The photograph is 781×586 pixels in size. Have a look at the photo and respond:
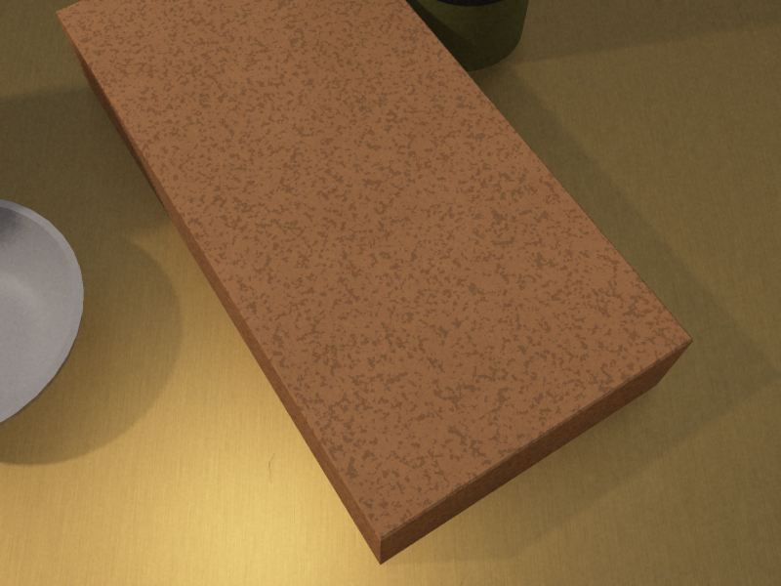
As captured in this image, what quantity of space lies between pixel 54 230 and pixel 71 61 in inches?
4.36

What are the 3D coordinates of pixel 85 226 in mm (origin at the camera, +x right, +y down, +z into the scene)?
(-124, -27, 356)

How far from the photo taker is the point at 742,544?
30.3 centimetres

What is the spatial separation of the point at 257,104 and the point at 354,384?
118mm

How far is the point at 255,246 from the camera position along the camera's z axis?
0.990ft

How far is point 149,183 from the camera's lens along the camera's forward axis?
35.8 centimetres

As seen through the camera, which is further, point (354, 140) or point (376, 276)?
point (354, 140)

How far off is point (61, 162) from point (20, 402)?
0.121 m

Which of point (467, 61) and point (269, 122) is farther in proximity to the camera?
point (467, 61)

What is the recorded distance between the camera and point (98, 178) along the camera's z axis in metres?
0.366

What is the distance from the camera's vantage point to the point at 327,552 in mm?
300

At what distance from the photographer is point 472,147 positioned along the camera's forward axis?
0.321 meters

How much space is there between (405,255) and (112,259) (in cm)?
12.5

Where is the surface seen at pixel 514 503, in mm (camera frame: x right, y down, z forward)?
(44, 74, 308)

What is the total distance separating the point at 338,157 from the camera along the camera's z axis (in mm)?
318

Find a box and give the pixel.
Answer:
(377, 243)

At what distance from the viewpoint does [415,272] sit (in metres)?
0.298

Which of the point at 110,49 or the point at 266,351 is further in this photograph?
the point at 110,49
